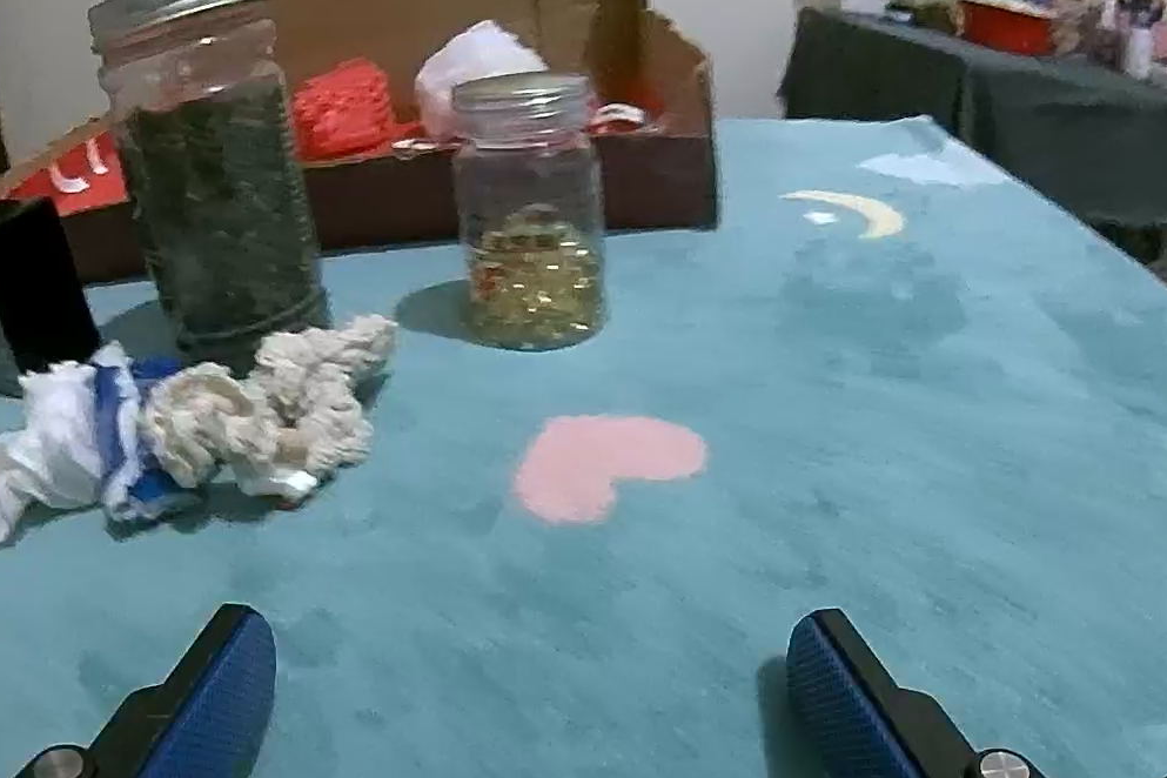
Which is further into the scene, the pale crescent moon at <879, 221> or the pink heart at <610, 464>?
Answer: The pale crescent moon
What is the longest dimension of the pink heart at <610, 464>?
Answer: 4.4 cm
